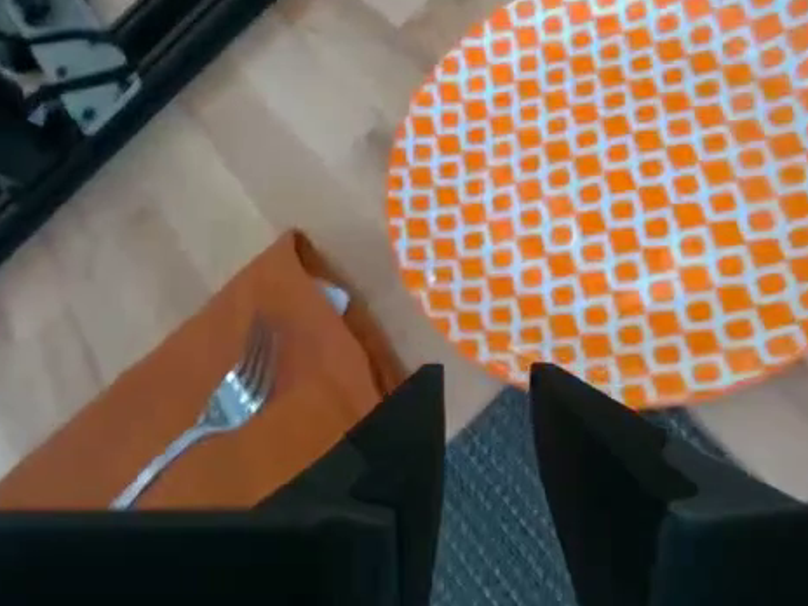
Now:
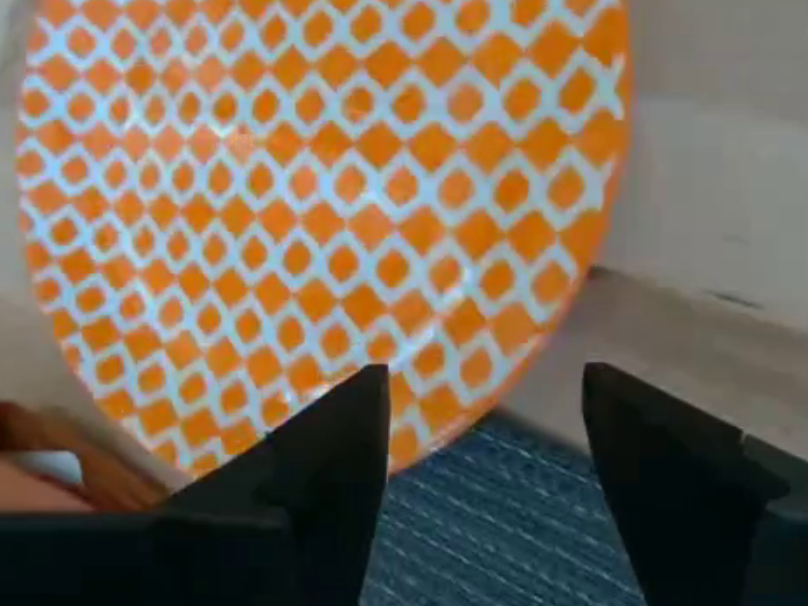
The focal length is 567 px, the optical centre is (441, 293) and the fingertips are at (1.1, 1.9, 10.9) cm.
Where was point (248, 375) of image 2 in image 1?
[516, 306]
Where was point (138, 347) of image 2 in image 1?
[440, 250]
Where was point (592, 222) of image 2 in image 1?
out of view
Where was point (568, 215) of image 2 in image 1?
out of view
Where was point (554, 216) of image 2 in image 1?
[800, 310]
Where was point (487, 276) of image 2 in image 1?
[731, 324]
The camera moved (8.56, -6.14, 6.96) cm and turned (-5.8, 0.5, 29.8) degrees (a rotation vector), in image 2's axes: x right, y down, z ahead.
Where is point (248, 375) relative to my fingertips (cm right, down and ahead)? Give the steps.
In image 1: (516, 306)
Lens distortion: small
Without the rotation = (516, 306) rotated by (5.8, -0.5, -29.8) degrees = (493, 213)
Shift in x = 493 - 248 = 245 px
Pixels from centre = 493 - 441 = 52 px
Depth = (focal length * move right - pixels from centre * move ahead) / shift = (567 * 8.56 - 52 * 6.96) / 245 = (4853.52 - 361.92) / 245 = 4491.6 / 245 = 18.3 cm
Right of the camera = (x - centre x) * depth / focal length = (248 - 441) * 18.3 / 567 = -6.2 cm
Down from the camera = (y - centre y) * depth / focal length = (375 - 293) * 18.3 / 567 = 2.6 cm
Offset = (right, down, depth) - fingertips = (-6.2, 2.6, 18.3) - (1.1, 1.9, 10.9) = (-7.3, 0.7, 7.4) cm
If I closed now, would that point be between the fingertips? no
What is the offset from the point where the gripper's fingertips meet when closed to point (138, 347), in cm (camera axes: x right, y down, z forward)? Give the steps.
In image 1: (440, 250)
Lens distortion: small
Without the rotation = (440, 250) rotated by (5.8, -0.5, -29.8) degrees = (399, 202)
Shift in x = 399 - 138 = 261 px
Pixels from centre = 399 - 441 = -42 px
Depth = (focal length * move right - pixels from centre * move ahead) / shift = (567 * 8.56 - (-42) * 6.96) / 261 = (4853.52 - (-292.32)) / 261 = 5145.84 / 261 = 19.7 cm
Right of the camera = (x - centre x) * depth / focal length = (138 - 441) * 19.7 / 567 = -10.5 cm
Down from the camera = (y - centre y) * depth / focal length = (347 - 293) * 19.7 / 567 = 1.9 cm
Offset = (right, down, depth) - fingertips = (-10.5, 1.9, 19.7) - (1.1, 1.9, 10.9) = (-11.6, 0.0, 8.8) cm
If I closed now, would that point be between the fingertips? no
